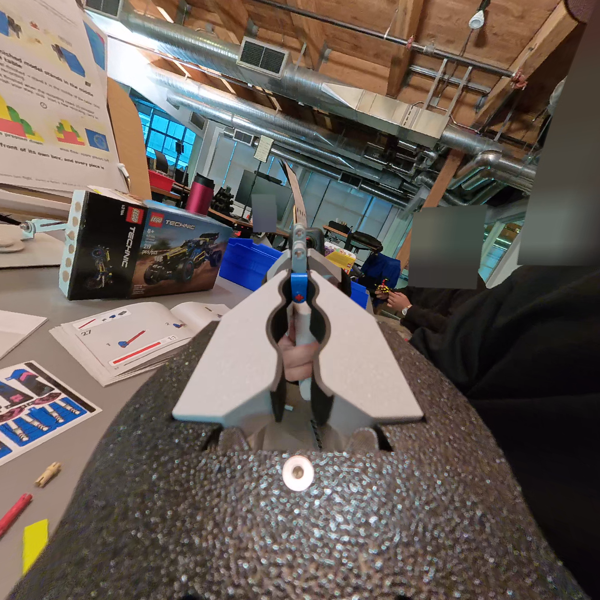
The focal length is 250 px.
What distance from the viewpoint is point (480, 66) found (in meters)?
2.534

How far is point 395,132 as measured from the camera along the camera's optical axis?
3.449 metres

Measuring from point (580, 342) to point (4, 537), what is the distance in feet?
1.347

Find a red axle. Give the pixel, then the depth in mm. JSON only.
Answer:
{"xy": [14, 513], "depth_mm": 132}

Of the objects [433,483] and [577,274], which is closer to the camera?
[433,483]

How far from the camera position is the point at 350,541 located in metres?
0.042

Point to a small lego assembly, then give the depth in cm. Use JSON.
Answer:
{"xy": [298, 289], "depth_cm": 12.8}

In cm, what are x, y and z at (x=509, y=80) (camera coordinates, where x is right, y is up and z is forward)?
(213.2, 223.7, 256.5)

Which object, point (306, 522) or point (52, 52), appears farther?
point (52, 52)

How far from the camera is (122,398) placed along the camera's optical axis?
224 millimetres

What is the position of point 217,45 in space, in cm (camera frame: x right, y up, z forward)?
(-113.6, 351.1, 347.3)

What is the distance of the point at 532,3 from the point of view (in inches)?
87.21

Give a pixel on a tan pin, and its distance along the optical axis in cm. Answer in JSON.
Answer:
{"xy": [48, 474], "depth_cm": 15.1}

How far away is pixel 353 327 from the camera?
0.094m

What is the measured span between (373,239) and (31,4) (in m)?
2.981

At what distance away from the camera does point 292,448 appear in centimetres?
24.7

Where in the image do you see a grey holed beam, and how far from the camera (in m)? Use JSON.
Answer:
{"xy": [298, 245], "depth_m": 0.134}

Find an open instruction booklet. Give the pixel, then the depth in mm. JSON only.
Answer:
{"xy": [130, 337], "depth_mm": 281}

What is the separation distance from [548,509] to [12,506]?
343 millimetres

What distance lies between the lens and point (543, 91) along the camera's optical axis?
2850 millimetres

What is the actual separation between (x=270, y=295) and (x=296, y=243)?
38 mm

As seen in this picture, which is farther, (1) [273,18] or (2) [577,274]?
(1) [273,18]
